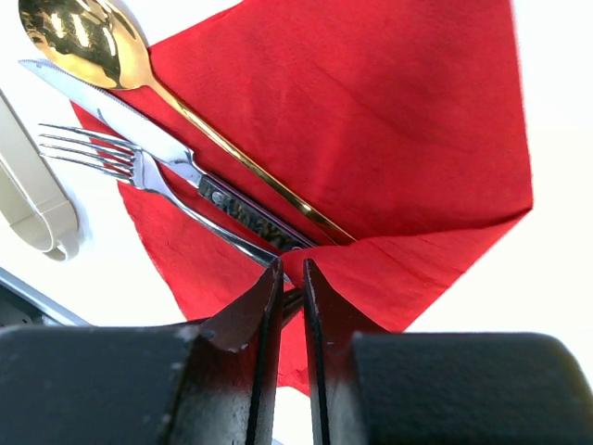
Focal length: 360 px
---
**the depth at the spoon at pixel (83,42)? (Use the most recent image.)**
roughly 0.147 m

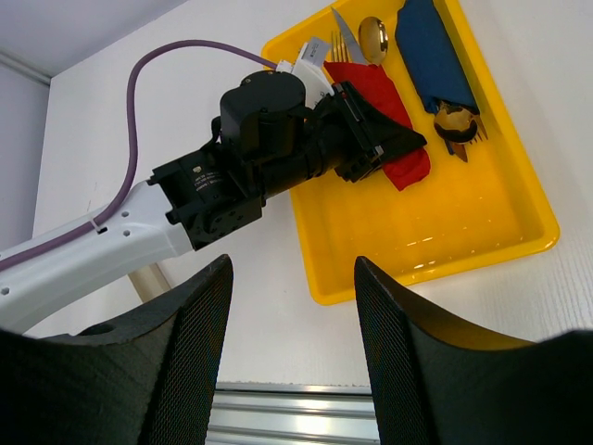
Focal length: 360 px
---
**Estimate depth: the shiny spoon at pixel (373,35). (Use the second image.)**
roughly 0.431 m

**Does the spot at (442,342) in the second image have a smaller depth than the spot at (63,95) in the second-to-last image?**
yes

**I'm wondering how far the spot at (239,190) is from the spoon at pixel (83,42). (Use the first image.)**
roughly 0.088 m

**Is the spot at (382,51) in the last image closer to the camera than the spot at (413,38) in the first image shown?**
no

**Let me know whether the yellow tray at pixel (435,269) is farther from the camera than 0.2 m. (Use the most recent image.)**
yes

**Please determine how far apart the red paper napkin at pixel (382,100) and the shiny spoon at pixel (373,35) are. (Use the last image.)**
roughly 0.081 m

